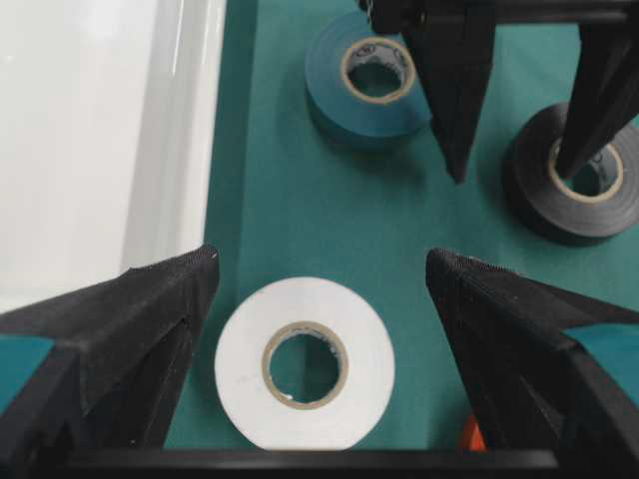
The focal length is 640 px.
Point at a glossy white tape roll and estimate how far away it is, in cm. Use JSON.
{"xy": [316, 306], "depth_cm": 27.4}
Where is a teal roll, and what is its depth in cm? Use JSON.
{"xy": [369, 124], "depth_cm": 30.5}
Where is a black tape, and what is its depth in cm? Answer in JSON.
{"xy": [560, 217], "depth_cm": 29.5}
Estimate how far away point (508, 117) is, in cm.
33.1
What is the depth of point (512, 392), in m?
0.127
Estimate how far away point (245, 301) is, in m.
0.272
